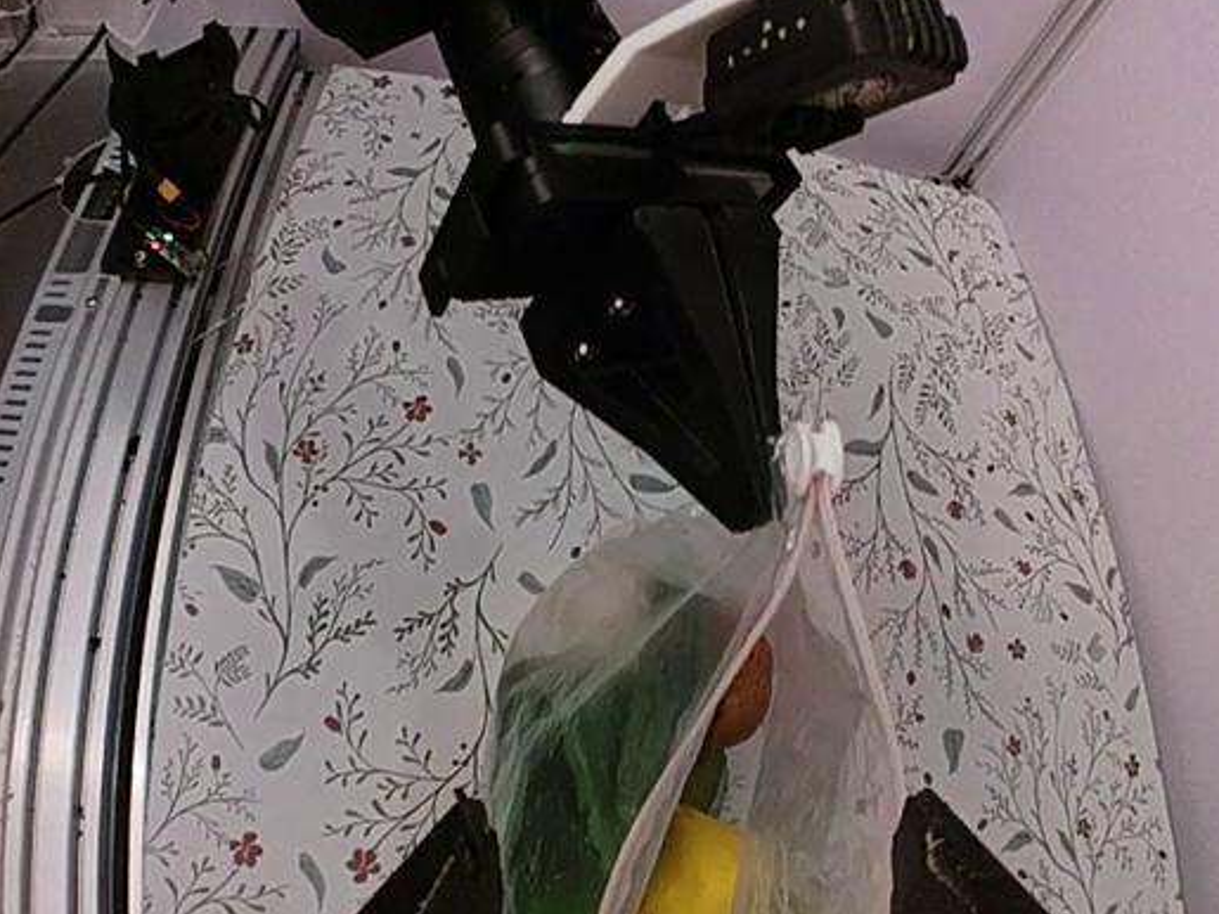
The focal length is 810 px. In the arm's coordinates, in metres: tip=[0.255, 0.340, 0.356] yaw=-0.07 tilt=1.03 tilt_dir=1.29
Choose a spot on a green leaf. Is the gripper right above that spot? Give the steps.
Green leaf: at (235, 578)
Going straight down, the gripper lands at: (484, 853)
Gap right in the image ≈ -0.155 m
Gap up in the image ≈ 0.135 m
Image right, in the arm's axes = (cos(yaw), sin(yaw)) = (cos(-0.07), sin(-0.07)) = (0.998, -0.070)
Image up, in the arm's axes = (-sin(yaw), cos(yaw)) = (0.070, 0.998)
Move = gap right × image right + gap up × image up = -0.155 × (0.998, -0.070) + 0.135 × (0.070, 0.998) = (-0.145, 0.146) m
Target = tip + move = (0.255, 0.340) + (-0.145, 0.146) = (0.110, 0.486) m
Distance to move = √((-0.145)² + 0.146²) = 0.206 m
Lined up (within 0.02 m)? 0.206 ≥ 0.02, so no
